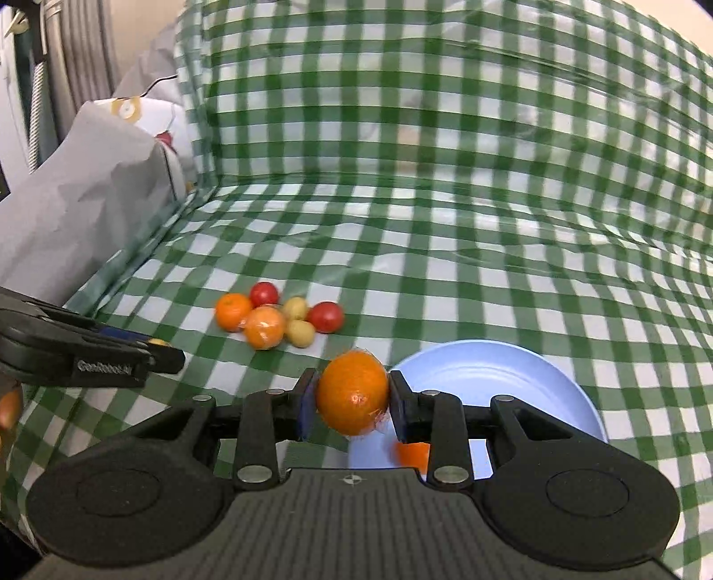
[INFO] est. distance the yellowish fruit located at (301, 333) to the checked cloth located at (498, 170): 400 mm
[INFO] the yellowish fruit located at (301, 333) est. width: 26 mm
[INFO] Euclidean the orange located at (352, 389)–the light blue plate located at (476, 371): 178 mm
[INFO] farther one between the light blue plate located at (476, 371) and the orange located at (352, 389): The light blue plate
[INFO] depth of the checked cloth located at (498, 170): 466 mm
